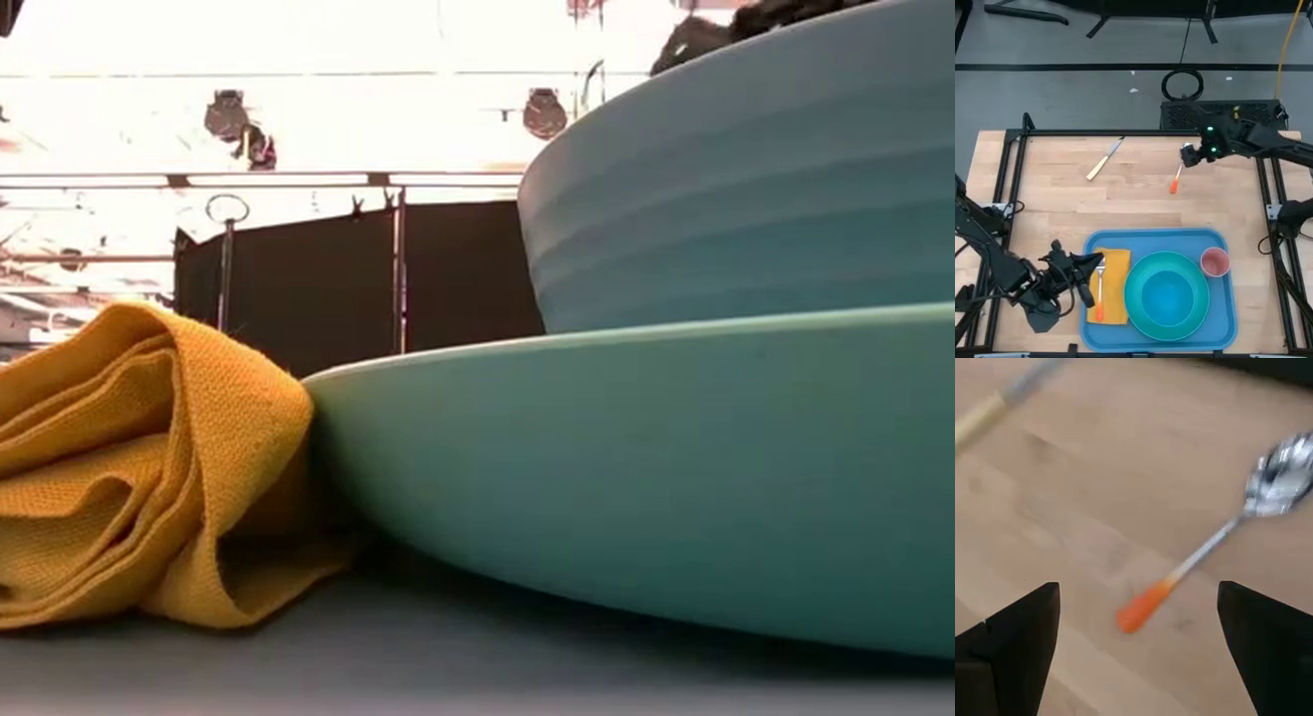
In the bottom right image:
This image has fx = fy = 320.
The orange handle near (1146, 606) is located 16.0 cm from the end effector's fingertips.
